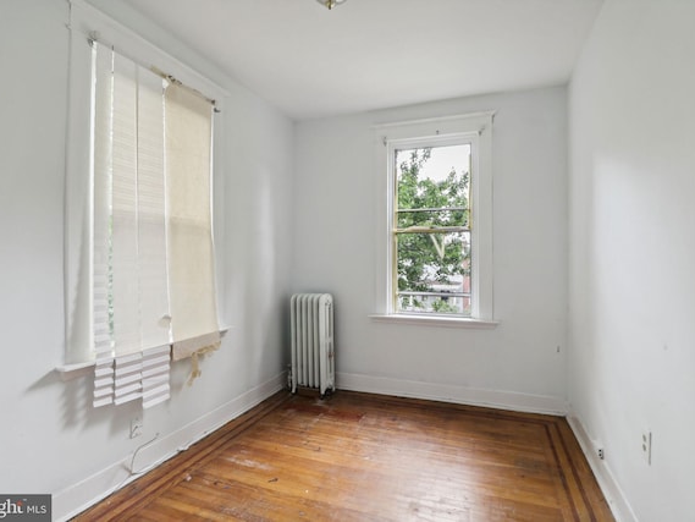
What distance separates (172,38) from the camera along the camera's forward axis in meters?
2.37

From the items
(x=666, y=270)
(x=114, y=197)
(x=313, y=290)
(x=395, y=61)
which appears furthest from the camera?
(x=313, y=290)

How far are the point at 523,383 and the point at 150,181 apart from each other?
318cm

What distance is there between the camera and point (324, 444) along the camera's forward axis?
2.52m

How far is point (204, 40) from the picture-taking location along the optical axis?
2426mm

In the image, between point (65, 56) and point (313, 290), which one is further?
point (313, 290)

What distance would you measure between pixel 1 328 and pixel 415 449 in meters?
2.35

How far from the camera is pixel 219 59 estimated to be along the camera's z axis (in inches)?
104

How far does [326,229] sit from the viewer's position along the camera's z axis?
3.68 m

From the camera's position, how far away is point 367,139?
3.52 meters

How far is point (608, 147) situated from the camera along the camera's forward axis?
1.93m

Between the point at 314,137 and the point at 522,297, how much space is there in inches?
99.4

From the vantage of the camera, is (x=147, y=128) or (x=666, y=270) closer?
(x=666, y=270)

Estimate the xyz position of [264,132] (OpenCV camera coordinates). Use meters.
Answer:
(-0.76, -1.18, 3.32)

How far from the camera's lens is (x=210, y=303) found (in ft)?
8.61

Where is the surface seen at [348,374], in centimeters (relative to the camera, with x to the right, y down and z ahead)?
(2, 113, 358)

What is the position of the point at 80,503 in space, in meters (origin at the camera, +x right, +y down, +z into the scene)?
(-1.34, 1.21, 1.84)

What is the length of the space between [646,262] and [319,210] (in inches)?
109

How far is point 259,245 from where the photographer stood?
3.28m

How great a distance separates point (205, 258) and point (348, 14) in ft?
5.95

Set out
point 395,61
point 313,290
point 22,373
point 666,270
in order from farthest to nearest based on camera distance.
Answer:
point 313,290 > point 395,61 > point 22,373 > point 666,270

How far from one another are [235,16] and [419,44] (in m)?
1.17

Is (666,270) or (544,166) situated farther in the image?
(544,166)
